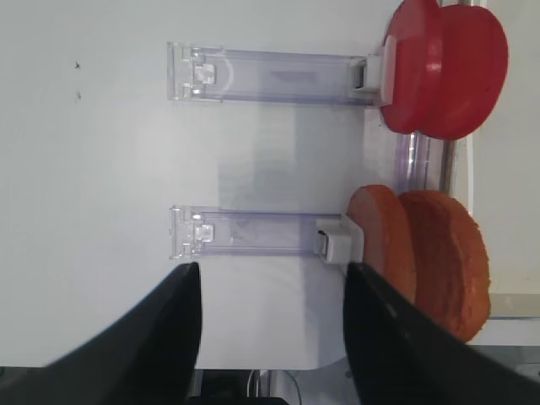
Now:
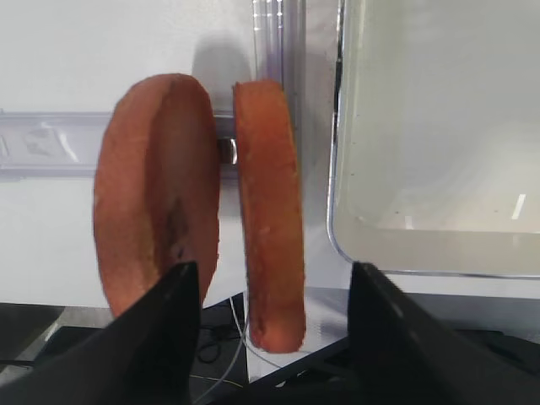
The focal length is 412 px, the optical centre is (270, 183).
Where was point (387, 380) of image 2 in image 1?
on the gripper
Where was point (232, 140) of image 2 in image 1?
hidden
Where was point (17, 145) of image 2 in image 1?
[223, 232]
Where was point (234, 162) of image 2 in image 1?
hidden
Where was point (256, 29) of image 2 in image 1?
[392, 165]
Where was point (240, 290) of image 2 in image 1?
hidden
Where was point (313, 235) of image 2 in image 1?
hidden
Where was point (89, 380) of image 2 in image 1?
on the gripper
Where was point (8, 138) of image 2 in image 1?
[218, 228]
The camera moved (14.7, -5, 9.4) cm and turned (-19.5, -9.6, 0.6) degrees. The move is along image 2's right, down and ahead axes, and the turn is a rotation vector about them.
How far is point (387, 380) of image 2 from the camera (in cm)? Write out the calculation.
Match in image 1: it moves with the camera, so can't triangulate
Estimated depth ≈ 8.7 cm
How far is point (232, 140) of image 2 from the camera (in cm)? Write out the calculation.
Match in image 1: hidden, so can't triangulate
Estimated depth ≈ 20.0 cm
